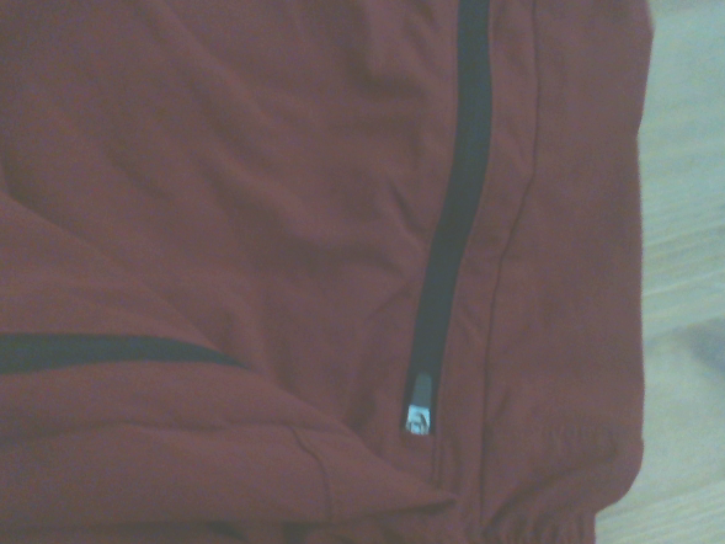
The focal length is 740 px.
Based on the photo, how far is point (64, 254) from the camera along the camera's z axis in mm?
201

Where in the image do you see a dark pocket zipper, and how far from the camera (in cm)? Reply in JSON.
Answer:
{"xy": [453, 207], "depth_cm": 22.4}

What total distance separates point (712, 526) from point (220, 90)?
0.196 m

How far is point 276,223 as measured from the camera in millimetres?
216

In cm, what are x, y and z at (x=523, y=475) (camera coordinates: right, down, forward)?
(4.6, 5.8, 21.0)

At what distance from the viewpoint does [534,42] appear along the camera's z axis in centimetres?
24.1

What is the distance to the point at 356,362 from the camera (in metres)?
0.217

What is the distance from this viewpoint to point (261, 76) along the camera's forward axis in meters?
0.226

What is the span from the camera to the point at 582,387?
0.221 m

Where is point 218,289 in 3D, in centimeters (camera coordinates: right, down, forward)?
(-4.1, 0.5, 21.1)

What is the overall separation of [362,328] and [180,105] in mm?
84

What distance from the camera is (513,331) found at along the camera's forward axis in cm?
22.4

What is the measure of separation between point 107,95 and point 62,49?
0.019m

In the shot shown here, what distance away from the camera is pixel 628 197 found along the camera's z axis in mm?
236

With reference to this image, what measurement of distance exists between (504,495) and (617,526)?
0.039 m
